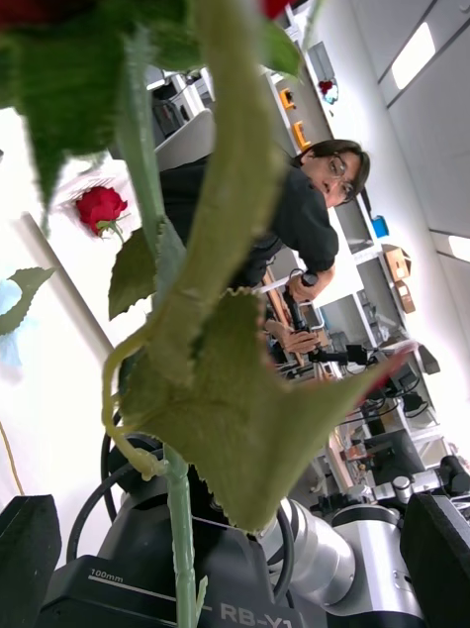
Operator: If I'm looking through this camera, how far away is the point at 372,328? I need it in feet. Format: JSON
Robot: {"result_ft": 16.7}
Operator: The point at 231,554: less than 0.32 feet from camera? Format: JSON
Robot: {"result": false}
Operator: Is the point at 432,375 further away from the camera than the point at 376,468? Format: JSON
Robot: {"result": true}
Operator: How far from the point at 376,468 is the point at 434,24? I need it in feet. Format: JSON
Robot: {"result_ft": 12.7}
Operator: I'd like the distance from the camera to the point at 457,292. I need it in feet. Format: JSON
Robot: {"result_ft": 16.2}
